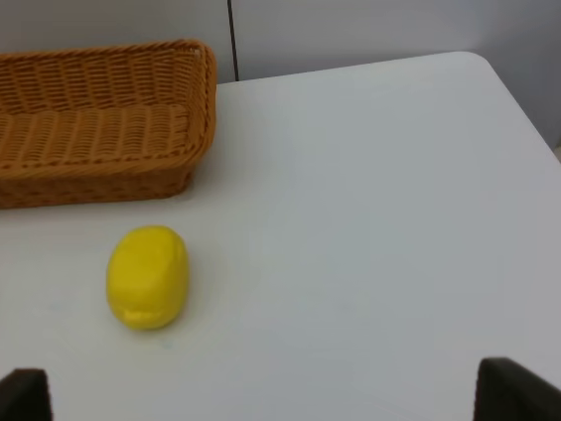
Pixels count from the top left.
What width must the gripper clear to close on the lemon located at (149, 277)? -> 6.1 centimeters
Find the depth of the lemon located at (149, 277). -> 41.9 centimeters
